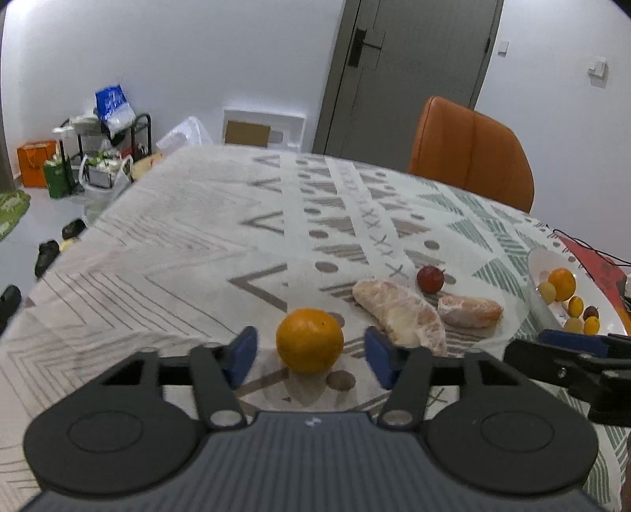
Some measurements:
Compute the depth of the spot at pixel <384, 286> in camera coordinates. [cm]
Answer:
21.4 cm
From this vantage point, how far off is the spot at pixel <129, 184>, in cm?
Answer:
129.3 cm
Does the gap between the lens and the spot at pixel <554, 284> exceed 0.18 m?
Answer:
yes
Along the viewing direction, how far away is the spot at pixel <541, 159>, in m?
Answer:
0.922 m
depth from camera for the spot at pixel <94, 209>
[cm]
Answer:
122.1 cm
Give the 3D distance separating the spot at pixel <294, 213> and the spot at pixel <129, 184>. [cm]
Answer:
142.2 cm
